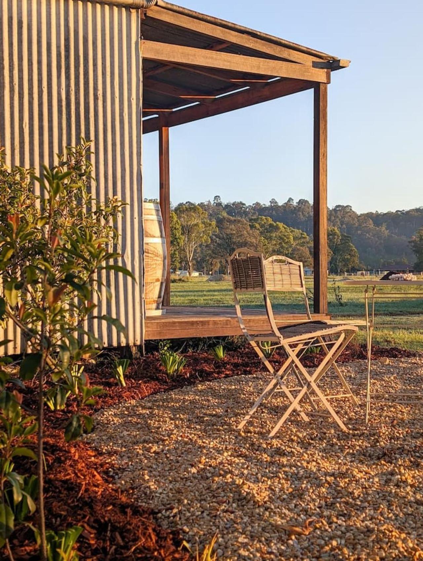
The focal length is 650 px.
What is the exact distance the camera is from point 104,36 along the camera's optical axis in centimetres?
568

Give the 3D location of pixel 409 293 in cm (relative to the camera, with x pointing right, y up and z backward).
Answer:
(131, -9, -426)

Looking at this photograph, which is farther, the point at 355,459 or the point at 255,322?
the point at 255,322

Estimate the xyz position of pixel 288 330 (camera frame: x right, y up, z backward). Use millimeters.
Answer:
(518, -338, -4340)

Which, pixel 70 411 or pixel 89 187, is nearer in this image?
pixel 70 411

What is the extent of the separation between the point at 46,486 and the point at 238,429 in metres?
1.40

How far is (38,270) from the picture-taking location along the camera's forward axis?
76.9 inches

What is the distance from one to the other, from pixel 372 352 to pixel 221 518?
479 centimetres

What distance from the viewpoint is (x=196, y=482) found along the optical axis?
9.77 feet

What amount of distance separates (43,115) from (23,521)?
4.04 m

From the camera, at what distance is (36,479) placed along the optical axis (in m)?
2.54

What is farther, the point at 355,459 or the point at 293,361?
the point at 293,361

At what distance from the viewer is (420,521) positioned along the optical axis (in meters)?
2.62

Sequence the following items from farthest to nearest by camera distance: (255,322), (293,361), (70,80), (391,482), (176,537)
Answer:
(255,322)
(70,80)
(293,361)
(391,482)
(176,537)

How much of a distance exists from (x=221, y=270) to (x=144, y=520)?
5844 cm

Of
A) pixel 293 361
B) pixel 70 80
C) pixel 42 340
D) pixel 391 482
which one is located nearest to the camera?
pixel 42 340

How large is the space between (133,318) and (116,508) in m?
3.30

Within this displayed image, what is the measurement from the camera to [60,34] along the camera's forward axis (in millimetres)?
5488

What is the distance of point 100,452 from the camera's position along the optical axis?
3436 millimetres

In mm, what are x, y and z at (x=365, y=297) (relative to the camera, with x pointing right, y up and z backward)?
(1016, -109, -4258)

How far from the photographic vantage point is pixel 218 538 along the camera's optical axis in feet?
7.96

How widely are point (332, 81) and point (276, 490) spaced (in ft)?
18.7

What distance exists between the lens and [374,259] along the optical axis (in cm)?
6575
